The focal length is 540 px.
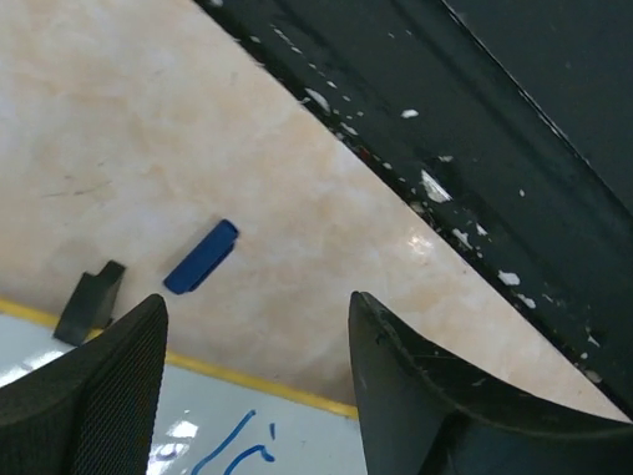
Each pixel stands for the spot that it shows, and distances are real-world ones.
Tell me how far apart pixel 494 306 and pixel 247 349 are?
12.4 centimetres

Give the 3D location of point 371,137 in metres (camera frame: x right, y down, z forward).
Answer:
(0.023, -0.043, 0.238)

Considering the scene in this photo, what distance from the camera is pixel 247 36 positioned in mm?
219

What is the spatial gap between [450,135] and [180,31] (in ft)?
0.403

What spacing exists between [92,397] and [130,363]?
0.81 inches

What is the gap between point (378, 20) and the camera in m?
0.221

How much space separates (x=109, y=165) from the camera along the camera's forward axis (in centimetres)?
23.1

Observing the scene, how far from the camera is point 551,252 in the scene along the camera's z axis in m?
0.266

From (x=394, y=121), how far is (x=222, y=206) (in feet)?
0.277

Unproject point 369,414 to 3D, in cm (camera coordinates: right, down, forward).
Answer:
(1.1, 3.9, 12.0)

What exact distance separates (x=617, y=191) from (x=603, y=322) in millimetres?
69

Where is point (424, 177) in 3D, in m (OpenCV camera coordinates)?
(0.047, -0.027, 0.247)

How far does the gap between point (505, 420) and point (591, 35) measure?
0.209 m

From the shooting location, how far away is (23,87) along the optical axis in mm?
216

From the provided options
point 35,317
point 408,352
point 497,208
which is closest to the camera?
point 408,352

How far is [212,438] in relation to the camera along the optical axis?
0.229 meters

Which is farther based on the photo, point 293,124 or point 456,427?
point 293,124

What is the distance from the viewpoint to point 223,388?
0.785 feet

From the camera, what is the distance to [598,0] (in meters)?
0.224

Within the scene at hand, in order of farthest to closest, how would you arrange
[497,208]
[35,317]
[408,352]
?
[497,208] > [35,317] > [408,352]

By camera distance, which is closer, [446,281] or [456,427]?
[456,427]

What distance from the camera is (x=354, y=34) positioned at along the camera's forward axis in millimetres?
222

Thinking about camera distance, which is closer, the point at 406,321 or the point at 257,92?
the point at 257,92
